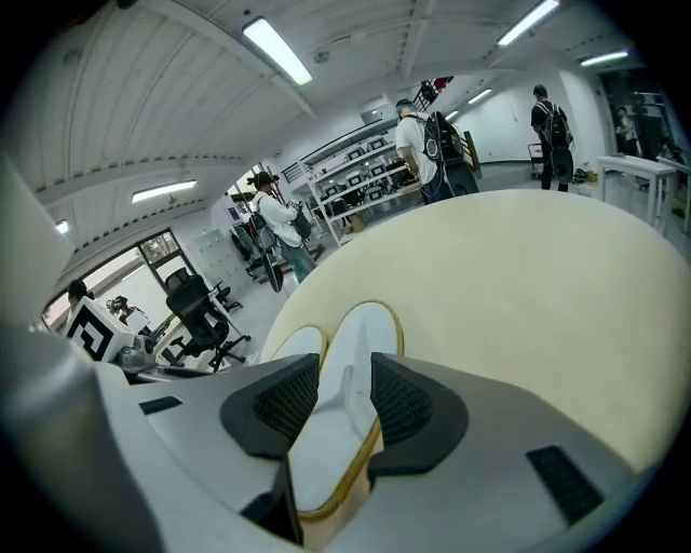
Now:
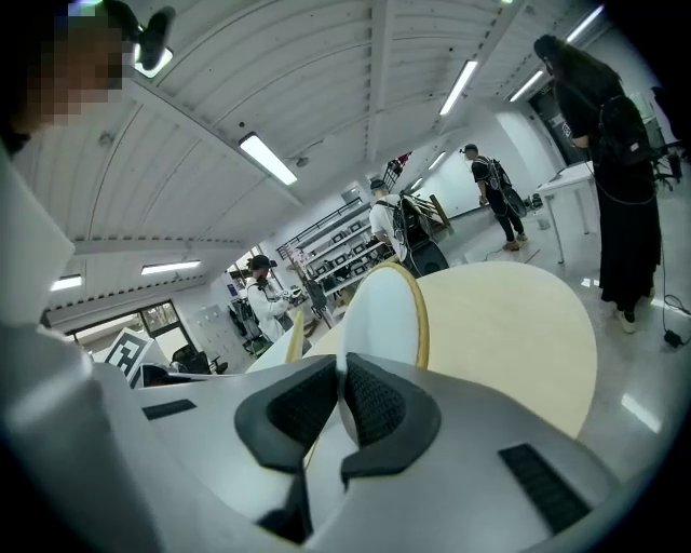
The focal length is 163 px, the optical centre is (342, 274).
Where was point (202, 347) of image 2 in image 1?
[204, 272]
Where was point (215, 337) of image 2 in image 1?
[217, 262]
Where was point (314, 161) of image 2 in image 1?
[336, 60]
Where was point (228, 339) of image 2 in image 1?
[230, 264]
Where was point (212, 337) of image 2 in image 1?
[213, 262]
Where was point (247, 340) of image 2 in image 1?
[251, 265]
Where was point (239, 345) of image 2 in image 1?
[242, 269]
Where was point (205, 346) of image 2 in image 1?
[207, 271]
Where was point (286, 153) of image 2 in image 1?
[302, 47]
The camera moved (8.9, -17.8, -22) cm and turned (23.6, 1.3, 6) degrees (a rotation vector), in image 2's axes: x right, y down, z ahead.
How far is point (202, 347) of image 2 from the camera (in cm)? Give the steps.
Match in image 1: (204, 272)
Lens distortion: too large to triangulate
Depth ≈ 308.7 cm
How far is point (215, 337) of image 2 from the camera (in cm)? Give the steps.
Match in image 1: (217, 262)
Lens distortion: too large to triangulate
Depth ≈ 338.9 cm
